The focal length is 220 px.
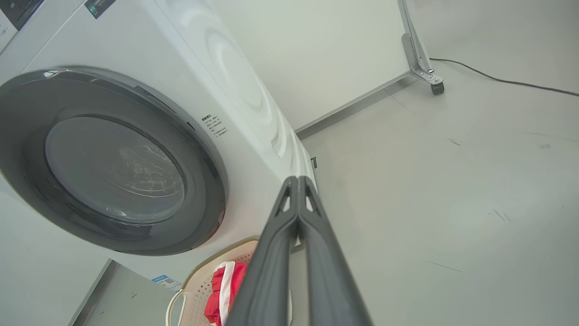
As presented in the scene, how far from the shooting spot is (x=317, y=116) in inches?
41.12

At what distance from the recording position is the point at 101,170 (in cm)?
47.8

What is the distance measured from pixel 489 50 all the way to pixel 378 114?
0.496m

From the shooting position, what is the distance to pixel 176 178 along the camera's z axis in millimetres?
496

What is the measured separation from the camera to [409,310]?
1.321 feet

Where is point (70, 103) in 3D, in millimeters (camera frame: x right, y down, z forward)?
(-346, -93, 348)

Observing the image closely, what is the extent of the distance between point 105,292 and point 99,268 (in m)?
0.199

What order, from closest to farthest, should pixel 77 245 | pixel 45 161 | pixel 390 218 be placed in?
pixel 45 161 → pixel 390 218 → pixel 77 245

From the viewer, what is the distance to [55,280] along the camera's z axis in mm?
838

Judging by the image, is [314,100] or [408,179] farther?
[314,100]

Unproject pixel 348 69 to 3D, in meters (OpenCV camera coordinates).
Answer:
(0.261, -0.387, 0.933)

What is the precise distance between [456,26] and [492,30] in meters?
0.263

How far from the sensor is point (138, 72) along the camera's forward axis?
35.0cm

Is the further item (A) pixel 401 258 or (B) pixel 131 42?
(A) pixel 401 258

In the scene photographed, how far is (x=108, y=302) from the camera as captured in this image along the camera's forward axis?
3.298ft

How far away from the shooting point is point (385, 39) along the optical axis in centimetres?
88.0

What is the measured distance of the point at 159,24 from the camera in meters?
0.321

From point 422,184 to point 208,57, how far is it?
0.592 meters

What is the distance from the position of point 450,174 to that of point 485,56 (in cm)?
63.5

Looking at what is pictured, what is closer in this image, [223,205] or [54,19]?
[54,19]

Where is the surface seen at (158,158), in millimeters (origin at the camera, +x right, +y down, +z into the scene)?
(-268, -7, 467)

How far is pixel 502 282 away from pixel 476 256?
0.179 ft

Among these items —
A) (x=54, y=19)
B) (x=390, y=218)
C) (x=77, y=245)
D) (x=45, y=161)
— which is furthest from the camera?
(x=77, y=245)
